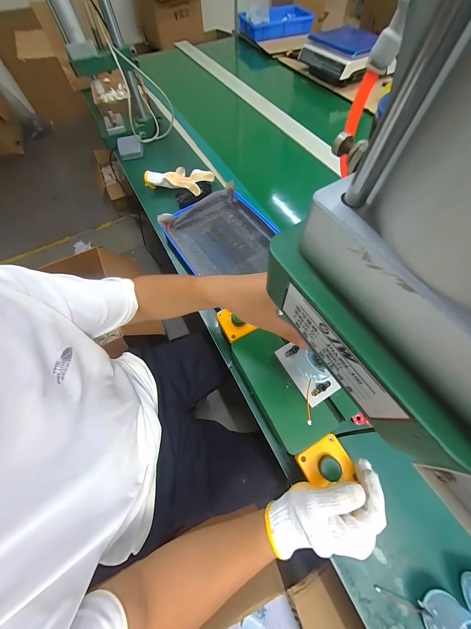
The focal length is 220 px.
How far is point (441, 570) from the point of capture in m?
0.326

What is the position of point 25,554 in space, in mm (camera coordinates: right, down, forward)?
(-188, 213, 209)

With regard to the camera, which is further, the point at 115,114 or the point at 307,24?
the point at 307,24

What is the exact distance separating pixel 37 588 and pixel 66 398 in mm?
171

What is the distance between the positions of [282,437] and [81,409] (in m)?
0.301

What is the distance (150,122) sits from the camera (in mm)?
794

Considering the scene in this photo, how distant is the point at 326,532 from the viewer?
0.280 m

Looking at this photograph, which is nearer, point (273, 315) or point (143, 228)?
point (273, 315)

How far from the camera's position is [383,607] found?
0.314 meters

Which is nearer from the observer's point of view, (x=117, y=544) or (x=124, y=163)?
(x=117, y=544)

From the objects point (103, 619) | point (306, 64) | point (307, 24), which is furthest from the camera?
point (307, 24)

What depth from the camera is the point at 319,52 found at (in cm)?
96.7

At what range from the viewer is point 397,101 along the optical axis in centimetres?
6.1

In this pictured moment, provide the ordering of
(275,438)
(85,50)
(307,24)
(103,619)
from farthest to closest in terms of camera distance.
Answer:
(307,24) > (85,50) > (275,438) > (103,619)

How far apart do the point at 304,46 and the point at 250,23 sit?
36.4 centimetres

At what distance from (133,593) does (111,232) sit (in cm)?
178.5

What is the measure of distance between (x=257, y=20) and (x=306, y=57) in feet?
1.318

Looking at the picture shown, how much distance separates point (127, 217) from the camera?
162.5cm

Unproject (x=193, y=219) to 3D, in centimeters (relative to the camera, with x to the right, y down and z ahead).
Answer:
(-11.8, -26.7, 60.7)

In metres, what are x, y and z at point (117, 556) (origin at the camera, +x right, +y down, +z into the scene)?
(-0.213, 0.433, 0.423)

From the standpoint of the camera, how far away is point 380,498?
27.8 centimetres

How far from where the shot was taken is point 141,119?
77.5 cm
